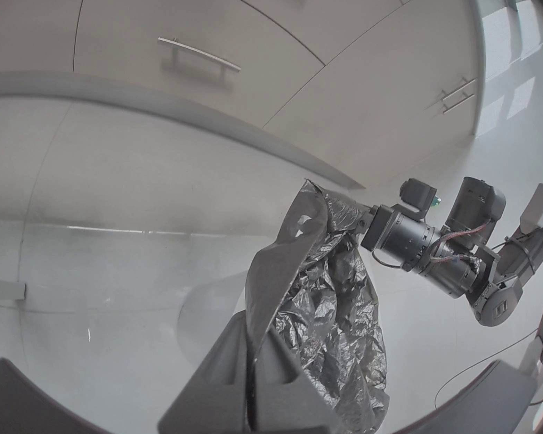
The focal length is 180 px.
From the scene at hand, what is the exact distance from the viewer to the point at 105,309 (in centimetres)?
18.1

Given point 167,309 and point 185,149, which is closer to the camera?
point 167,309

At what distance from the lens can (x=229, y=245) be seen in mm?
386

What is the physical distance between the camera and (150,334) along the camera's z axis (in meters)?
0.213

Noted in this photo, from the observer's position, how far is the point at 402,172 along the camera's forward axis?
825 mm

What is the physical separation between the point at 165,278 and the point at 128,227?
112mm

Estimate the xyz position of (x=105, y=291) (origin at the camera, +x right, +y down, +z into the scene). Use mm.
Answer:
(-251, 114, 191)

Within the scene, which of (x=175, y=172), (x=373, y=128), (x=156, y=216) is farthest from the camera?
(x=373, y=128)

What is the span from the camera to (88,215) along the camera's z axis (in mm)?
207

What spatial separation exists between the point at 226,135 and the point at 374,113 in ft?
1.475

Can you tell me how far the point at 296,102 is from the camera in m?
0.391

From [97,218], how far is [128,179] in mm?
99

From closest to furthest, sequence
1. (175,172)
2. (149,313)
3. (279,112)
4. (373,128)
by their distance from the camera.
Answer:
(149,313) < (175,172) < (279,112) < (373,128)

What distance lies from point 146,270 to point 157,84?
1.148 feet

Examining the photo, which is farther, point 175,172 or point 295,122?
point 295,122

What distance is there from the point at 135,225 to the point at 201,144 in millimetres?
277

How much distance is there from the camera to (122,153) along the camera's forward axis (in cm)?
28.1

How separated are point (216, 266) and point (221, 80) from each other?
14.79 inches

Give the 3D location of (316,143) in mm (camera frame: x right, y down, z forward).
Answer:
(149, -234, 555)

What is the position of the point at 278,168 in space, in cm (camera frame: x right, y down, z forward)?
(2.9, -17.5, 64.1)

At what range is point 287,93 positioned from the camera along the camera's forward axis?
0.363 m

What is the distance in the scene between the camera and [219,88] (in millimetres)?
310

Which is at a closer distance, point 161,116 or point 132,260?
point 132,260
